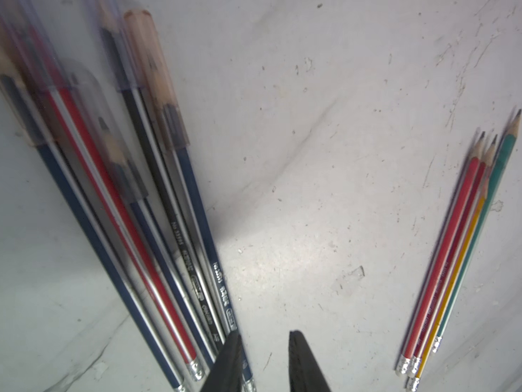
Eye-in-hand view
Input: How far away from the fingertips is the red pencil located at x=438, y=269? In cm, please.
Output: 15.1cm
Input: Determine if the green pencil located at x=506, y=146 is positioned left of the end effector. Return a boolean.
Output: false
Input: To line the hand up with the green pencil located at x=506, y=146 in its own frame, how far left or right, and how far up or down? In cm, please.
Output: right by 16.5cm / up by 5.0cm
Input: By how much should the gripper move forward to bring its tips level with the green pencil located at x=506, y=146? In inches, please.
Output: 4.1in
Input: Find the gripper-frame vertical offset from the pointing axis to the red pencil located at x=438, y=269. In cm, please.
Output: down by 3.0cm
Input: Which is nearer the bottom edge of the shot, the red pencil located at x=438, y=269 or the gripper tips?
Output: the gripper tips
